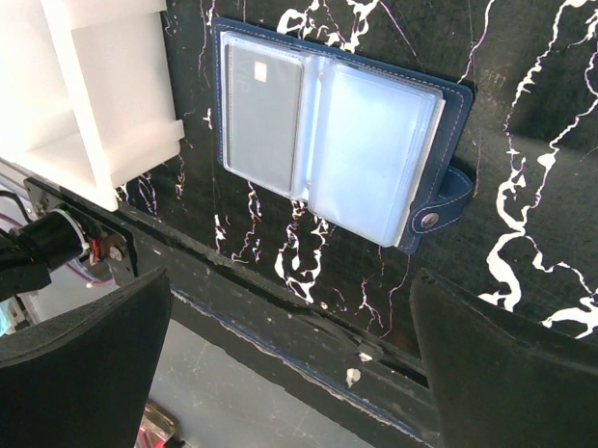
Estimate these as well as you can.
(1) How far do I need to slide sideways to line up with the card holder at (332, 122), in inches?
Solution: Right by 0.9 inches
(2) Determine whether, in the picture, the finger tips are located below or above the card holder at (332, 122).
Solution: Below
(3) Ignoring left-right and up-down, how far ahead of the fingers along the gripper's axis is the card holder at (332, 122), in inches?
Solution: About 4.3 inches
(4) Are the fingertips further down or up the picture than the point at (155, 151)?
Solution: Down
